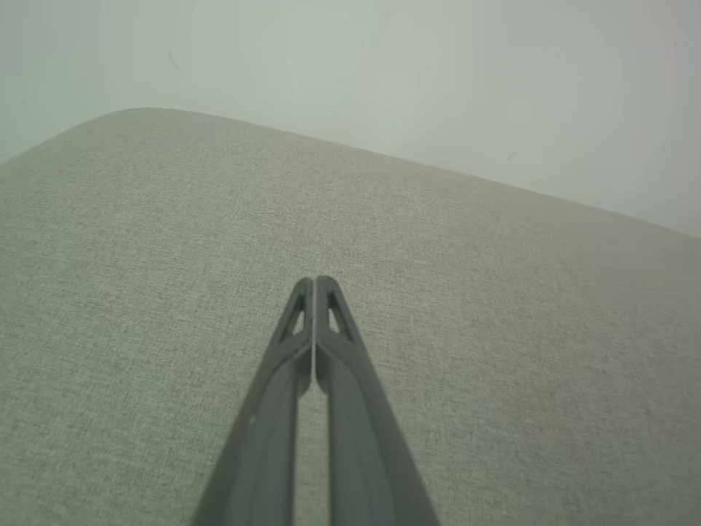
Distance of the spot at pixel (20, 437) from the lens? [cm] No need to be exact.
12

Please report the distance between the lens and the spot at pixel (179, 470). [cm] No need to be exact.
13

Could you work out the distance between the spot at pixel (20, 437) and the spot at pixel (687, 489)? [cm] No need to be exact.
32

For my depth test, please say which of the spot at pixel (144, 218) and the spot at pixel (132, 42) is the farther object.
spot at pixel (132, 42)

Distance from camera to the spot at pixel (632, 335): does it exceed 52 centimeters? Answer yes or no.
No

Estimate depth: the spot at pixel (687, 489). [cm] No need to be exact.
18

